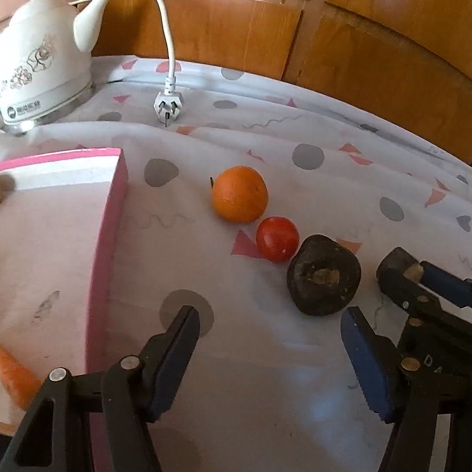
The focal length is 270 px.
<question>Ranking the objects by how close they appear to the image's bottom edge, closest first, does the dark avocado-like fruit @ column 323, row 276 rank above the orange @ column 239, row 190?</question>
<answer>yes</answer>
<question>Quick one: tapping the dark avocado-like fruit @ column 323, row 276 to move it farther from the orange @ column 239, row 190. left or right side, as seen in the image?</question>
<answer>left</answer>
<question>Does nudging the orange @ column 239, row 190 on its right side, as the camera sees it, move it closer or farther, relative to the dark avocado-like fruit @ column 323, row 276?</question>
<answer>farther</answer>
